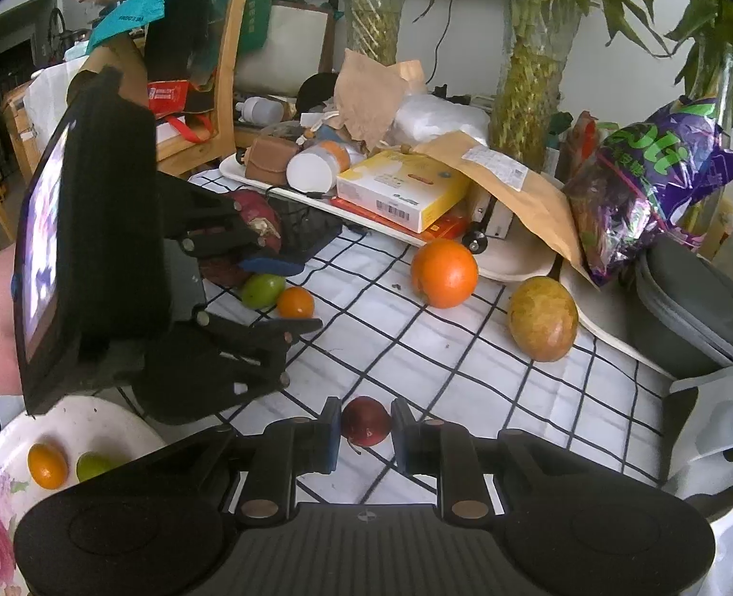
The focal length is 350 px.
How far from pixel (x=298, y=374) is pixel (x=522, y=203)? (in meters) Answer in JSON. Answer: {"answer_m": 0.22}
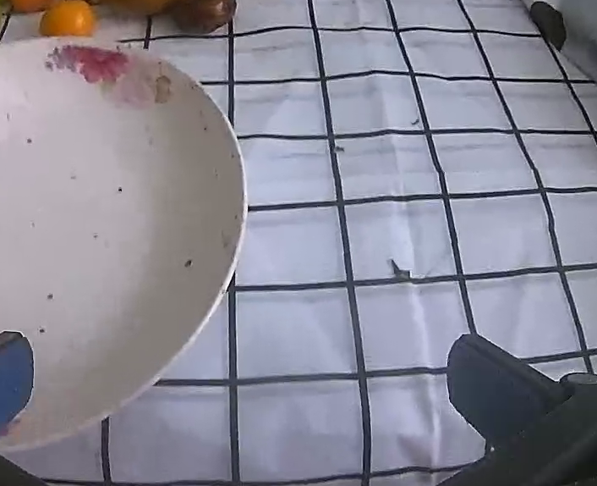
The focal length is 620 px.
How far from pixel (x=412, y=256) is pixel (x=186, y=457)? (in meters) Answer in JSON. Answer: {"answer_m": 0.12}
